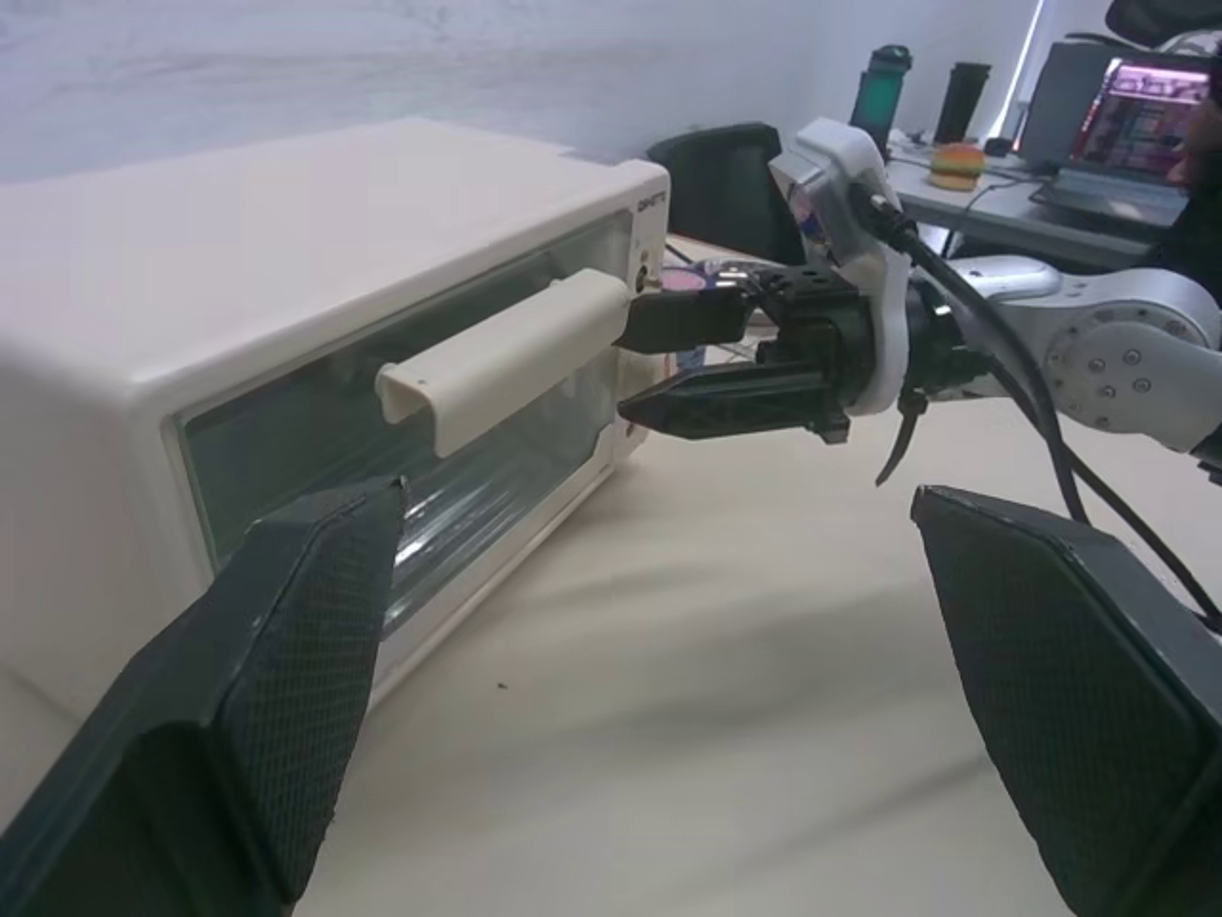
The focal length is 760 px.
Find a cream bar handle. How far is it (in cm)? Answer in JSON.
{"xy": [493, 367], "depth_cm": 24.2}
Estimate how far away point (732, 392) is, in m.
0.284
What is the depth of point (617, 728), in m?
0.305
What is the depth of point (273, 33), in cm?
61.2
